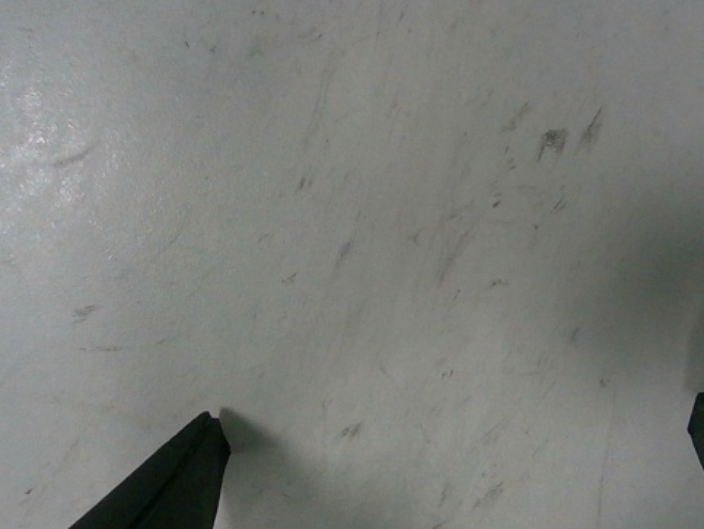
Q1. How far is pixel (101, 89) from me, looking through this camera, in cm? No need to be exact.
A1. Roughly 10 centimetres.

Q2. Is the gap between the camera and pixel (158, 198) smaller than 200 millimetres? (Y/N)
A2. Y.

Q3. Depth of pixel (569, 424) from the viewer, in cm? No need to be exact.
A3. 11 centimetres or so.

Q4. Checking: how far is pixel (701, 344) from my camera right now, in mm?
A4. Approximately 106 millimetres.

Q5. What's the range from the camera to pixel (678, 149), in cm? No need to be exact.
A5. 10 centimetres, roughly.

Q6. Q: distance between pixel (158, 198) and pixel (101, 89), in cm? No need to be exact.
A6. roughly 2 centimetres

